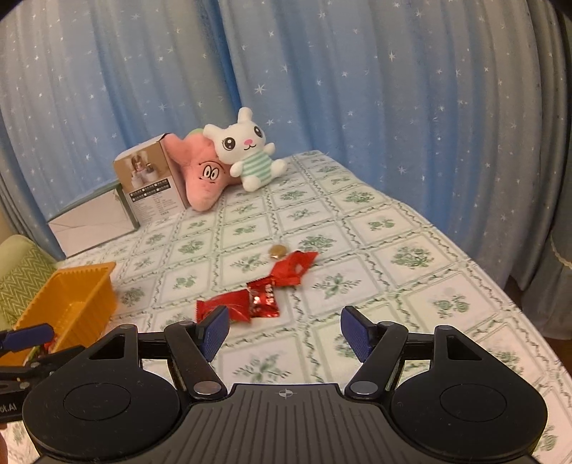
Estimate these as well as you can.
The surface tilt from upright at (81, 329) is 23 degrees.
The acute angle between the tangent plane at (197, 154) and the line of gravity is 24 degrees.
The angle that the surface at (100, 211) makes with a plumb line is 4 degrees.
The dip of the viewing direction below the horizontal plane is 32 degrees.
